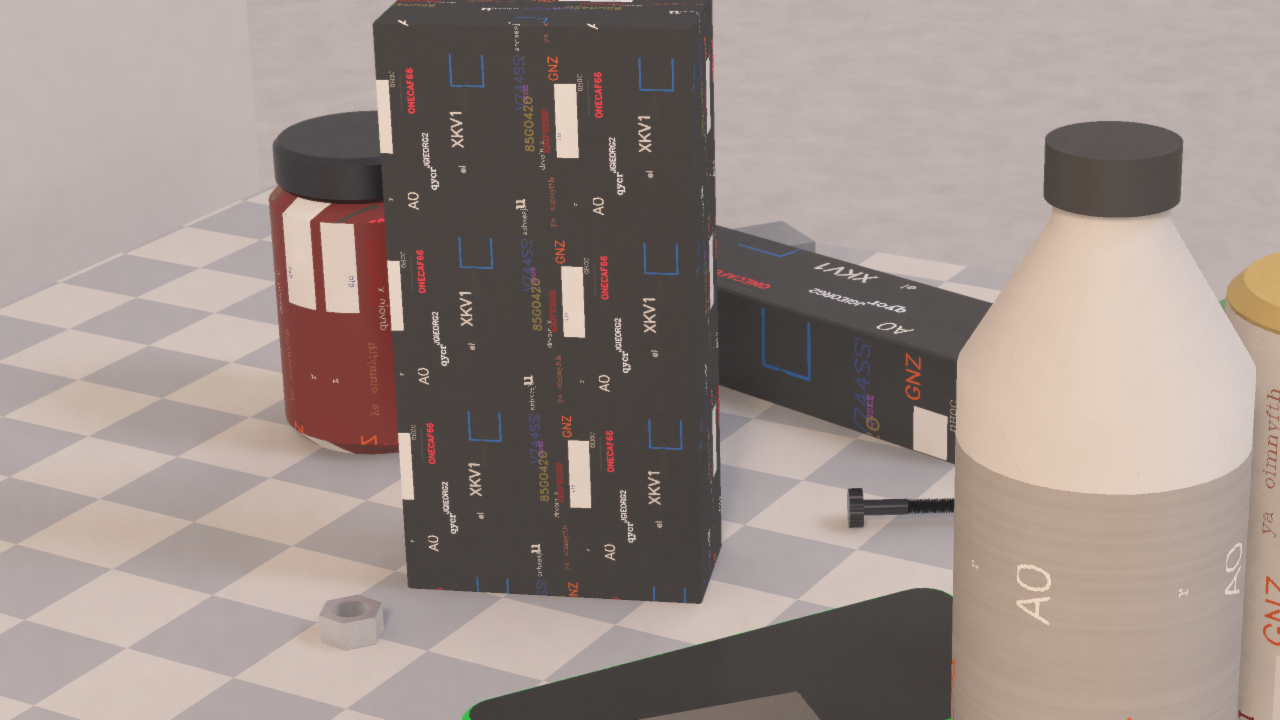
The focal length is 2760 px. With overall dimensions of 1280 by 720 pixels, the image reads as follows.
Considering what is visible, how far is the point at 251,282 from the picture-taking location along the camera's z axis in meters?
1.060

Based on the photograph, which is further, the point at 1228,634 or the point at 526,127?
the point at 526,127

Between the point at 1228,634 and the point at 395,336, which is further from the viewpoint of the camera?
the point at 395,336

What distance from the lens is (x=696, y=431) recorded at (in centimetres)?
76.9

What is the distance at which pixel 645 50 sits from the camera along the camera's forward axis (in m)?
0.732

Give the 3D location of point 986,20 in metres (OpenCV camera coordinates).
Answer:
(0.505, -0.495, 4.022)

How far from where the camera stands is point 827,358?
905mm

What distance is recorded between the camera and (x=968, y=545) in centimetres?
62.9

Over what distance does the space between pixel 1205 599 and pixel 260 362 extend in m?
0.450

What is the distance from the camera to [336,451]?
0.901 metres

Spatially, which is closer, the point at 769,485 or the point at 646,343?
the point at 646,343

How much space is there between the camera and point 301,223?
870 mm

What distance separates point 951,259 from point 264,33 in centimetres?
141.1

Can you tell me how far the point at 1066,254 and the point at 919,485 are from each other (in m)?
0.267

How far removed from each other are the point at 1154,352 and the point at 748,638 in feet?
0.625

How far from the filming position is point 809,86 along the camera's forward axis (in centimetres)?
371.4

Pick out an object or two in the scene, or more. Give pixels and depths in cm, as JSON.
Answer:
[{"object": "bottle", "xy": [1102, 459], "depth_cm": 59.7}, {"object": "nut", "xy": [351, 622], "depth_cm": 76.5}]

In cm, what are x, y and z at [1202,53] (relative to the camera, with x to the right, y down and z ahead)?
(77.9, -42.5, 381.9)
